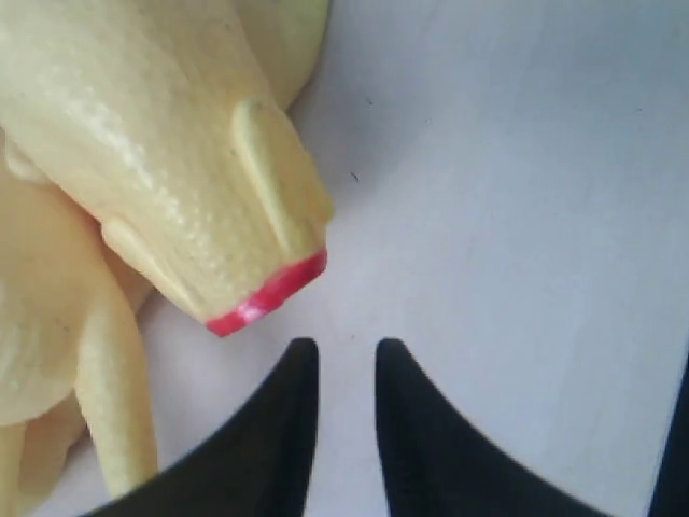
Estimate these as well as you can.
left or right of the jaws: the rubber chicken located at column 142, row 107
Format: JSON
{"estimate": "left"}
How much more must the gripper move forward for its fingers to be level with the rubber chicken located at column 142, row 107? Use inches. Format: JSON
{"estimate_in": 2.1}
